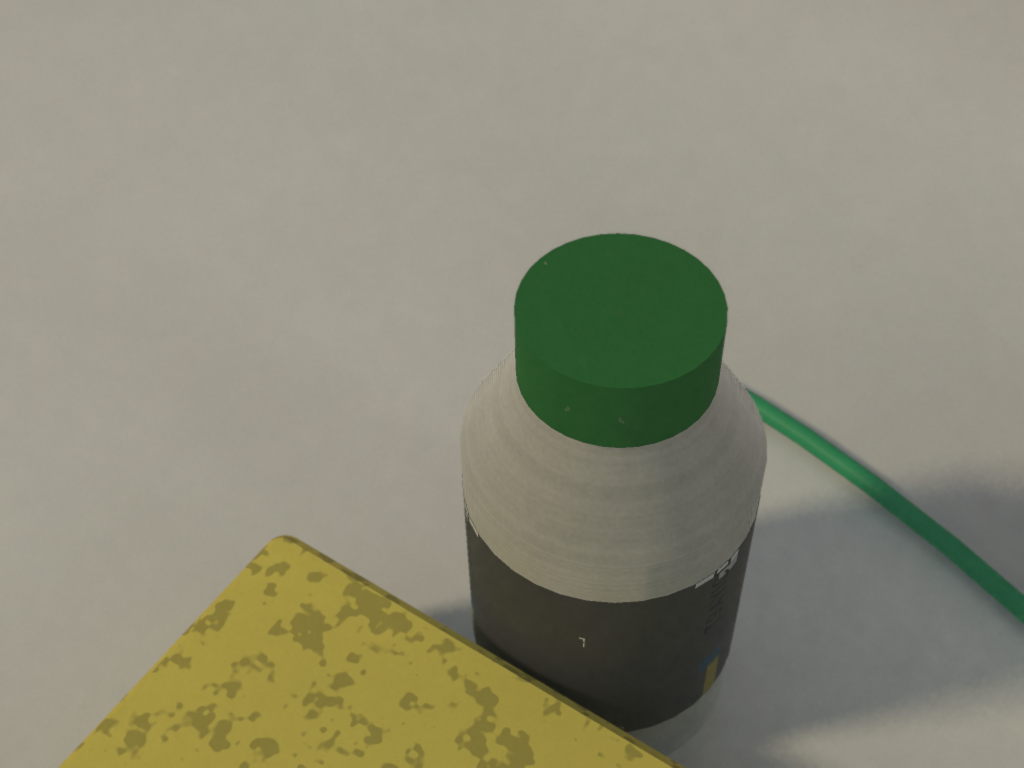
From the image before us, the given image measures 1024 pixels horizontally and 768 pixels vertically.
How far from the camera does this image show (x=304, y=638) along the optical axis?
0.235 meters

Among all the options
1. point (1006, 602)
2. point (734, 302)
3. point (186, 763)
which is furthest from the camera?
point (734, 302)

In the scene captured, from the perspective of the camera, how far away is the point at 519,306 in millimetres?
199

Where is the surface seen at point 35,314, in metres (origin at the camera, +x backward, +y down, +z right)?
(-0.334, -0.016, -0.113)

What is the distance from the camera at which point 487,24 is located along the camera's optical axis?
1.331 feet

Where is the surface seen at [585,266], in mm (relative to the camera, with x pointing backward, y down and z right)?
(-204, -17, 11)

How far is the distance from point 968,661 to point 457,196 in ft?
0.550

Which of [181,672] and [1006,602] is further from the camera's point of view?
[1006,602]

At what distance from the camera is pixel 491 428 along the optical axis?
21.3cm

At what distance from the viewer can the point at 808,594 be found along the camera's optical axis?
281mm

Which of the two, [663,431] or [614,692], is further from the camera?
[614,692]

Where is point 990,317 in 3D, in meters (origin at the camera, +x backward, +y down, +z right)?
(-0.328, -0.015, 0.111)

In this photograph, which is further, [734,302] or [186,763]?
[734,302]

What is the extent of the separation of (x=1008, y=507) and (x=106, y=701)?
18.5cm

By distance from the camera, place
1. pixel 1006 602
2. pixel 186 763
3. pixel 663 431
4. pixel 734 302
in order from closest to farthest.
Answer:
pixel 663 431 → pixel 186 763 → pixel 1006 602 → pixel 734 302

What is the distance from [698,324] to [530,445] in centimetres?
3.0

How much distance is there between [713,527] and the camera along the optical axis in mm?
208

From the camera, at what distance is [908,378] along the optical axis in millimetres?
317

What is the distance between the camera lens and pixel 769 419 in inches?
12.03

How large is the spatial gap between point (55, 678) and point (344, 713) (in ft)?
0.250

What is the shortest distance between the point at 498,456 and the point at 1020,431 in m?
0.147

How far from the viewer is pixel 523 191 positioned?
359mm

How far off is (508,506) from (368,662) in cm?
4.2
